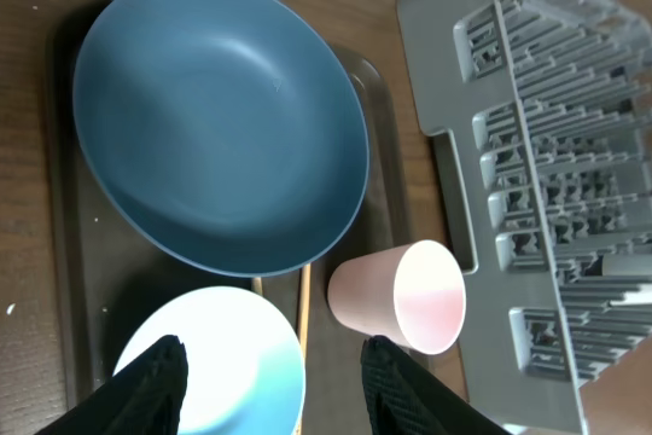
<question>If the robot picked up the cup, would it need to carry it left or right to reach the black tray near <120, 277>?
A: right
B: left</question>
<answer>B</answer>
<question>Would the fingertips overshoot the cup if the gripper advanced 300 mm?
A: No
B: Yes</question>
<answer>B</answer>
